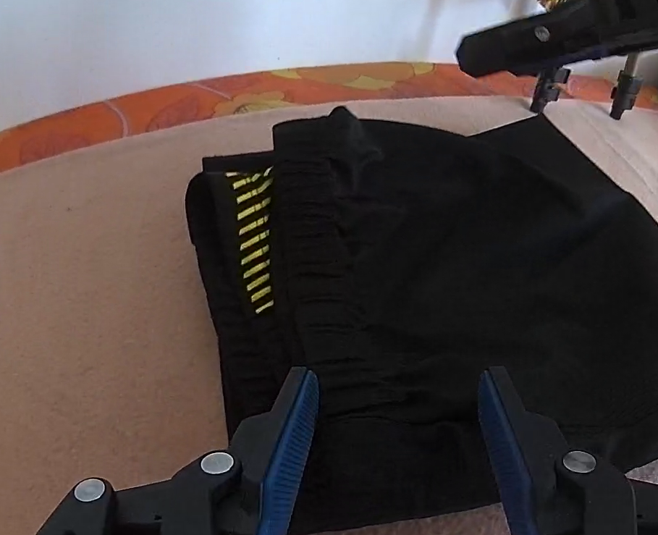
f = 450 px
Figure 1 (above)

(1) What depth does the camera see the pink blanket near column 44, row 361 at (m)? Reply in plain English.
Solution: The photo places the pink blanket near column 44, row 361 at a depth of 0.177 meters.
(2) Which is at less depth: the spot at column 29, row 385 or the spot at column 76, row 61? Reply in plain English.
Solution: Of the spot at column 29, row 385 and the spot at column 76, row 61, nearest the camera position is the spot at column 29, row 385.
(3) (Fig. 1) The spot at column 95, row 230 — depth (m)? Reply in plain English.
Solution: The distance from the camera to the spot at column 95, row 230 is 0.235 meters.
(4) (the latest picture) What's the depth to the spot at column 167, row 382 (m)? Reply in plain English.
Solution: The range from the camera to the spot at column 167, row 382 is 0.175 meters.
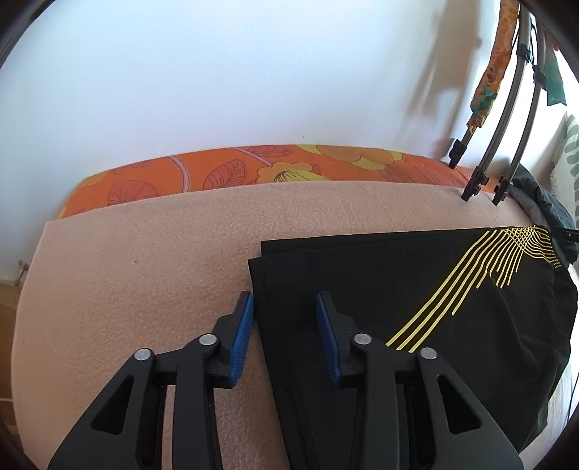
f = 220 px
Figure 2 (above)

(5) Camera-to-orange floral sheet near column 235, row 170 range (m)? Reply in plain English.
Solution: In this image, the depth of the orange floral sheet near column 235, row 170 is roughly 0.220 meters.
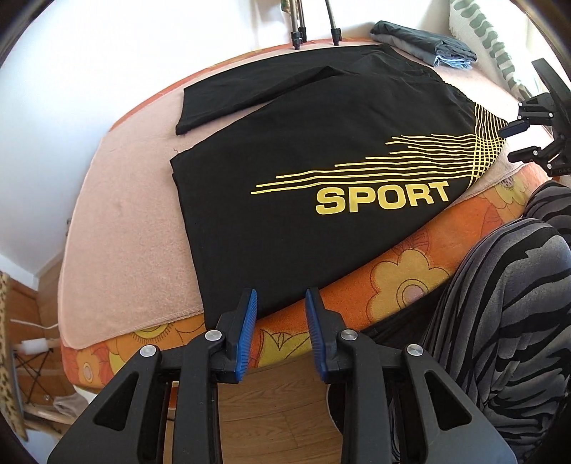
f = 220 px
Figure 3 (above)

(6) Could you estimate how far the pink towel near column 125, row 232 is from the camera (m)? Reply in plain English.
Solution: Relative to the camera, the pink towel near column 125, row 232 sits at a depth of 0.200 meters.
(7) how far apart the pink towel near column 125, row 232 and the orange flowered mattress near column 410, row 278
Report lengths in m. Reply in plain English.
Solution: The segment joining the pink towel near column 125, row 232 and the orange flowered mattress near column 410, row 278 has a length of 0.275 meters.
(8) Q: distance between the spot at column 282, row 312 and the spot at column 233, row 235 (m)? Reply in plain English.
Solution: Measured in 3D, the distance from the spot at column 282, row 312 to the spot at column 233, row 235 is 0.068 meters.
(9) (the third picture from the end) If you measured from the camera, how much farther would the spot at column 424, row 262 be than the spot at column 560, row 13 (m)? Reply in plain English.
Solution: Along the optical axis, the spot at column 424, row 262 is offset behind the spot at column 560, row 13 by 0.087 meters.
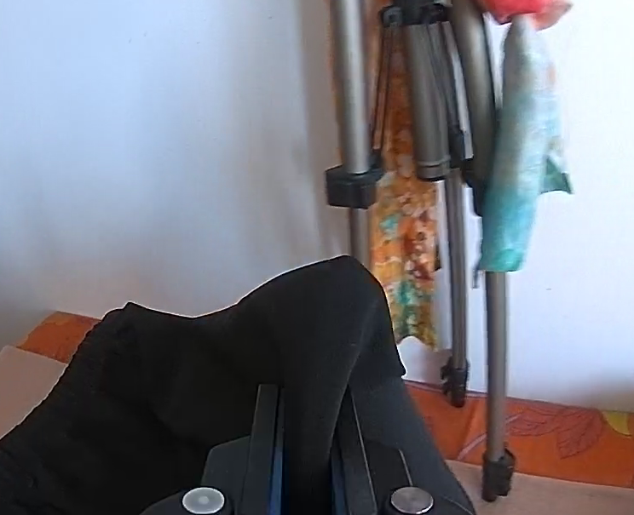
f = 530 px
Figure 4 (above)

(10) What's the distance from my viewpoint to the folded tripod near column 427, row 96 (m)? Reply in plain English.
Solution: The range from the camera to the folded tripod near column 427, row 96 is 0.253 meters.
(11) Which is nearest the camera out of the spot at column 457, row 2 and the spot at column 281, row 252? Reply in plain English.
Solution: In the comparison between the spot at column 457, row 2 and the spot at column 281, row 252, the closer to the camera is the spot at column 457, row 2.
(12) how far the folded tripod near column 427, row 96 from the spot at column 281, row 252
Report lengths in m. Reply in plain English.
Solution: A straight line from the folded tripod near column 427, row 96 to the spot at column 281, row 252 would be 0.239 meters long.
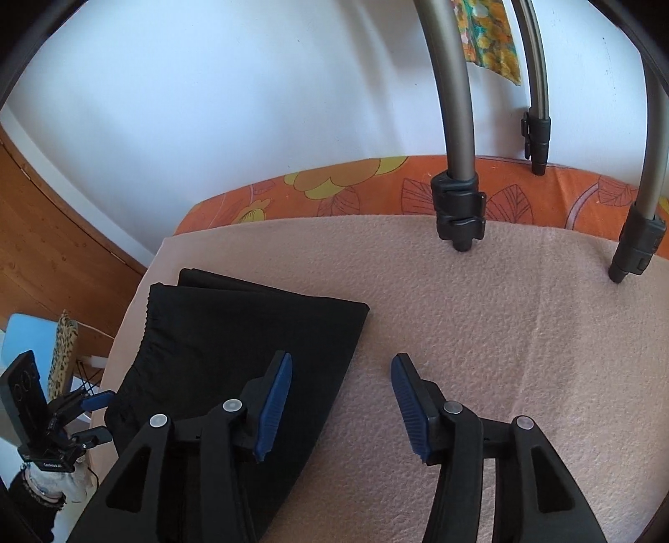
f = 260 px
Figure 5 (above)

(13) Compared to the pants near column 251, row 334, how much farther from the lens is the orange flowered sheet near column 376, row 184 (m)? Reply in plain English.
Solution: Behind the pants near column 251, row 334, at a greater camera distance, sits the orange flowered sheet near column 376, row 184, by 0.044 meters.
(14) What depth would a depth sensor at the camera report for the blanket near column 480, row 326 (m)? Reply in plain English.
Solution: From the viewpoint of this photo, the blanket near column 480, row 326 is 0.114 meters away.
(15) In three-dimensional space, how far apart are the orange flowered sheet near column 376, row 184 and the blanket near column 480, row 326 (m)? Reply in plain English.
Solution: Straight-line distance, the orange flowered sheet near column 376, row 184 to the blanket near column 480, row 326: 0.153 meters.
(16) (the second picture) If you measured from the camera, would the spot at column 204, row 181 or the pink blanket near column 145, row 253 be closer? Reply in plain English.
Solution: Comparing the spot at column 204, row 181 with the pink blanket near column 145, row 253, the nearer to the camera is the pink blanket near column 145, row 253.
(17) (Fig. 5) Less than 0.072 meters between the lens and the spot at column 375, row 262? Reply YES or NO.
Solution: NO
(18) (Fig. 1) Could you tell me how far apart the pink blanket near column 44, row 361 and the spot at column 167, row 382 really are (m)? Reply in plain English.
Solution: Measured in 3D, the distance from the pink blanket near column 44, row 361 to the spot at column 167, row 382 is 0.069 meters.
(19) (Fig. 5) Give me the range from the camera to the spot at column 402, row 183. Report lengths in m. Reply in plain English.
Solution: The range from the camera to the spot at column 402, row 183 is 0.198 meters.
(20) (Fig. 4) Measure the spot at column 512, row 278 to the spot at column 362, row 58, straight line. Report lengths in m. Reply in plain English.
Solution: The vector from the spot at column 512, row 278 to the spot at column 362, row 58 has a length of 0.216 meters.
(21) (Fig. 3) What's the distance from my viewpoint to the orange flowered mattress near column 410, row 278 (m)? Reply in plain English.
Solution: The orange flowered mattress near column 410, row 278 has a depth from the camera of 0.133 meters.
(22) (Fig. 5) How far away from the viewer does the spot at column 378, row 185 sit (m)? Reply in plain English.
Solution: The depth of the spot at column 378, row 185 is 0.210 meters.
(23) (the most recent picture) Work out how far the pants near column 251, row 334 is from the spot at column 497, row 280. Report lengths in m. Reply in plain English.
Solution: The 3D distance between the pants near column 251, row 334 and the spot at column 497, row 280 comes to 0.158 meters.
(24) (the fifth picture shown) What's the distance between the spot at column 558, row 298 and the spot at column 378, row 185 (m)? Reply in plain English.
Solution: The straight-line distance between the spot at column 558, row 298 and the spot at column 378, row 185 is 0.167 meters.
